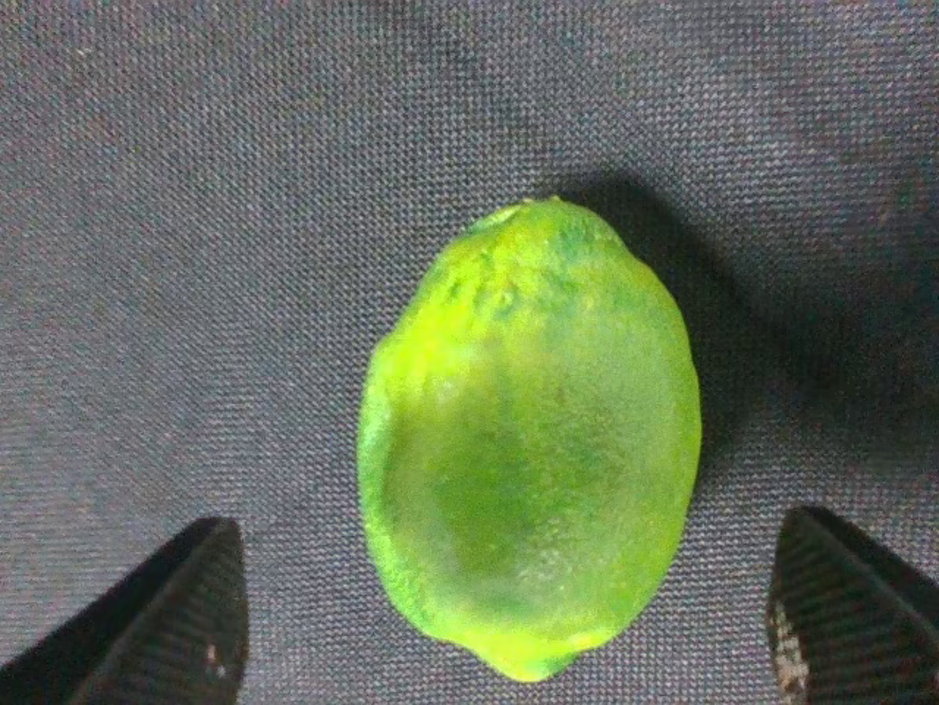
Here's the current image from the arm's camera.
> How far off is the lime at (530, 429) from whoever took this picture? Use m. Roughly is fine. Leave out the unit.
0.14
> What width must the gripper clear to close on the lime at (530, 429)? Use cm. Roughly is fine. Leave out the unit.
6
